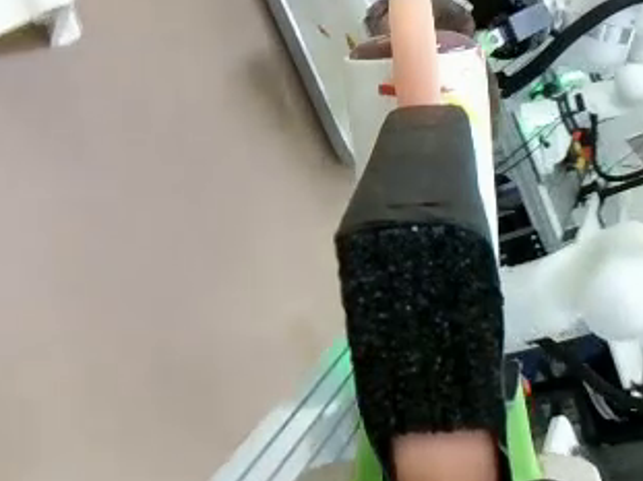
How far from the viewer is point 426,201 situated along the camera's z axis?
0.097m

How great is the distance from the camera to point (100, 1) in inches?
21.86

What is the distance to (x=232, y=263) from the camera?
621 mm

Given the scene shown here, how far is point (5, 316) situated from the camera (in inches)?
16.75

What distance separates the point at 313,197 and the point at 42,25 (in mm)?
335

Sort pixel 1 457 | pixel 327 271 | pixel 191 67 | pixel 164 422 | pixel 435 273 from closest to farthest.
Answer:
pixel 435 273
pixel 1 457
pixel 164 422
pixel 191 67
pixel 327 271

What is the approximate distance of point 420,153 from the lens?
0.381 ft

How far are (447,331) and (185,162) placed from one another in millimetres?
527

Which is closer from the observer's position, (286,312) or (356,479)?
(356,479)

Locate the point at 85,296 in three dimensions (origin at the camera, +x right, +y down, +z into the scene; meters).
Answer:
(-0.156, 0.038, 0.483)

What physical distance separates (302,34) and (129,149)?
0.328 m

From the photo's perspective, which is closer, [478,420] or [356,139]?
[478,420]

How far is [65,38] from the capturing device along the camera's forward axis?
50.7 centimetres

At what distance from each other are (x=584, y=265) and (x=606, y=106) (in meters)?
1.169

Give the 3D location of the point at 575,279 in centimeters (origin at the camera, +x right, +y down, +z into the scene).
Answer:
(33.9, 5.6, 96.9)

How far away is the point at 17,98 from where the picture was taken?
469 mm

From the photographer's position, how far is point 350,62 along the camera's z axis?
874mm

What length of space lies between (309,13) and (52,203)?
45.7 cm

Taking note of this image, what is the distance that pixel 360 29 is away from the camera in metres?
0.946

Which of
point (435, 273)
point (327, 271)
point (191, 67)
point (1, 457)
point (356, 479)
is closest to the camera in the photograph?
point (435, 273)

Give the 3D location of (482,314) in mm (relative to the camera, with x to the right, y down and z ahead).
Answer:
(20, 9, 91)

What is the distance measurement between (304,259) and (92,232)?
0.828 feet

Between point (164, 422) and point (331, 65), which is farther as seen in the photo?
point (331, 65)
